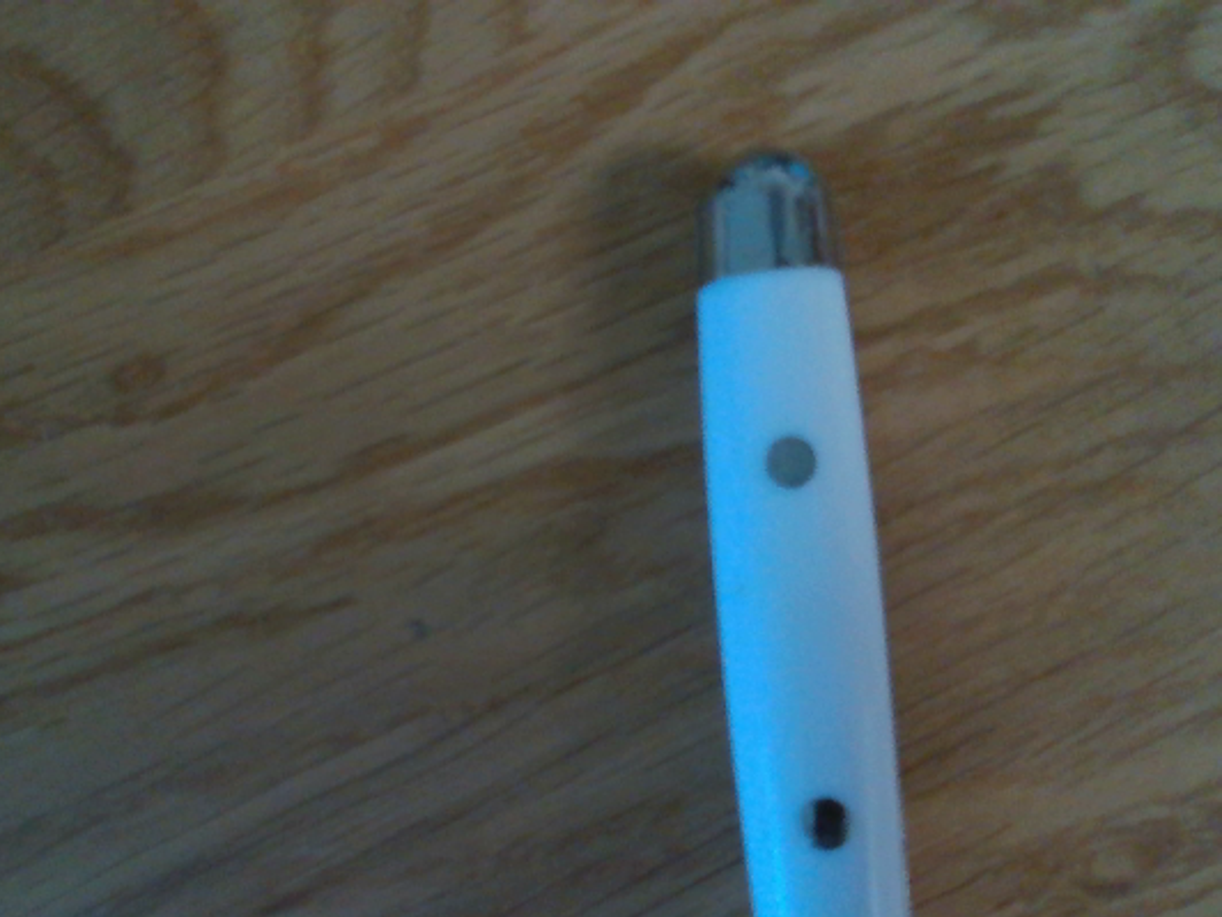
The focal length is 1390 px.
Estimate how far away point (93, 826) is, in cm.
15.3
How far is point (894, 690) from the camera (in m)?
0.15
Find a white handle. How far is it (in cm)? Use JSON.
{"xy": [800, 667], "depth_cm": 13.6}
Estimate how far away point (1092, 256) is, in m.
0.15
